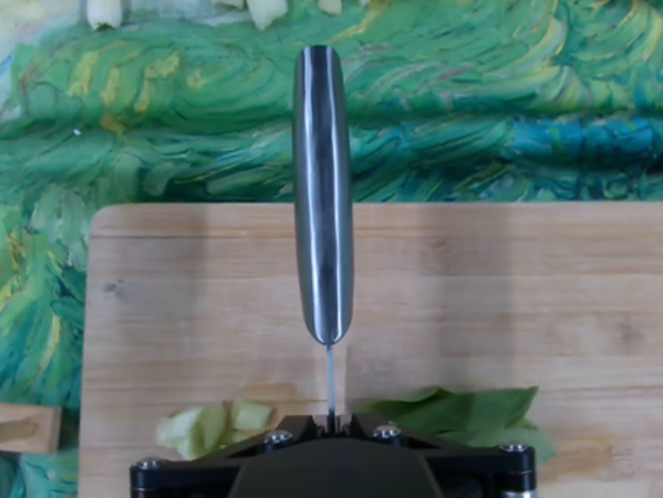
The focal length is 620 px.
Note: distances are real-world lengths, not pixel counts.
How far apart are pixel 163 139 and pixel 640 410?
27.4cm

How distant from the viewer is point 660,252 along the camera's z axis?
0.323m

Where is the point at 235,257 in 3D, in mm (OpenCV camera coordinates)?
(-47, 4, 306)

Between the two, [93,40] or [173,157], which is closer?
[173,157]

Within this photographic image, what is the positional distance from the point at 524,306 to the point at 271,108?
6.62 inches

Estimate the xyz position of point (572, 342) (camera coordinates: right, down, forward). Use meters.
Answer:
(0.120, 0.046, 0.310)

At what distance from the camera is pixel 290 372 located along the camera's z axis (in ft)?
0.978

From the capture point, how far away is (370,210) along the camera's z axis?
1.039 feet

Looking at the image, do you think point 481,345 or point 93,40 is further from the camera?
point 93,40

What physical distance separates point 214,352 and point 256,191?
0.273ft

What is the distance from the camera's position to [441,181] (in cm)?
33.1

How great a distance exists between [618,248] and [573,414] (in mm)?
88

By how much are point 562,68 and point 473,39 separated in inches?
2.15

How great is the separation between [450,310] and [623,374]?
0.301ft

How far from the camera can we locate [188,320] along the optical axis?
299 mm

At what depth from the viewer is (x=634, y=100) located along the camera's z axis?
0.362 meters

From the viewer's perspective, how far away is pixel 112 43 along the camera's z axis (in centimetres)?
34.2

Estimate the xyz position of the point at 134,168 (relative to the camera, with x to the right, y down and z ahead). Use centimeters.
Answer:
(-9.9, -4.1, 31.8)

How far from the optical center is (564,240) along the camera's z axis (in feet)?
1.051

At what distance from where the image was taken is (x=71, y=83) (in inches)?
13.15

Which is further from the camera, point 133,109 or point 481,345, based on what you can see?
point 133,109
